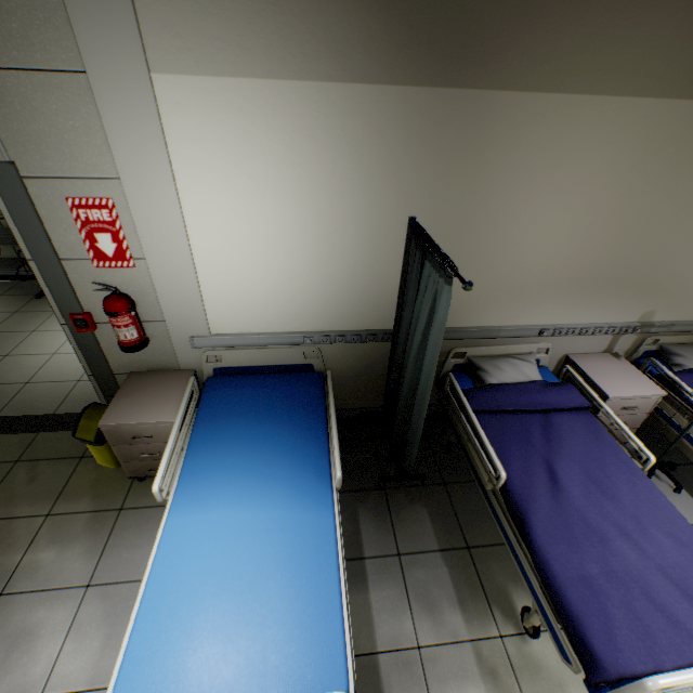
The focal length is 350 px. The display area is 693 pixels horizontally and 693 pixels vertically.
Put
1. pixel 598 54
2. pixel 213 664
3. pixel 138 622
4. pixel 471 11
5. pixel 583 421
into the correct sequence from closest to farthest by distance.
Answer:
1. pixel 213 664
2. pixel 138 622
3. pixel 471 11
4. pixel 598 54
5. pixel 583 421

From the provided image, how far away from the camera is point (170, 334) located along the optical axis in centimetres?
264

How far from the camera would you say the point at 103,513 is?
2.55m

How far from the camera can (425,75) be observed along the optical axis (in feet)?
6.20

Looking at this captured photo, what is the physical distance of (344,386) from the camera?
3.18m

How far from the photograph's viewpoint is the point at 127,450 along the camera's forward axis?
2.52m

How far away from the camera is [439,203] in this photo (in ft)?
7.55

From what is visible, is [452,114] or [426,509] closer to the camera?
[452,114]

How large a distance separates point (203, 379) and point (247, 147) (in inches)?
71.8

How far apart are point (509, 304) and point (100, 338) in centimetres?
322

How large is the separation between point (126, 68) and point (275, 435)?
87.3 inches

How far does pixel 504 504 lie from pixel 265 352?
1995mm

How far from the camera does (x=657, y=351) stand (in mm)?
3295

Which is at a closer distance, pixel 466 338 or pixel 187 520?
pixel 187 520

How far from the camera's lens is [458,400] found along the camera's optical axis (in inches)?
108

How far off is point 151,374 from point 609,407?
3721 millimetres

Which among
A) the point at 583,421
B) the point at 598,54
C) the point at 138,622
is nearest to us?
the point at 138,622

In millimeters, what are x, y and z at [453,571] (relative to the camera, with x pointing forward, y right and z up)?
(2326, 716, -1508)

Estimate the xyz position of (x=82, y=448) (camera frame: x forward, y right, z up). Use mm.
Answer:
(2994, -2278, -884)

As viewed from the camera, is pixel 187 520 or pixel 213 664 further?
pixel 187 520

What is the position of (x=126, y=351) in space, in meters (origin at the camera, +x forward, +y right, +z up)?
(2.48, -1.58, -0.03)

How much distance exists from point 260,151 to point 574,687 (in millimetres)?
3464

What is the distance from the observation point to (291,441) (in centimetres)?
241
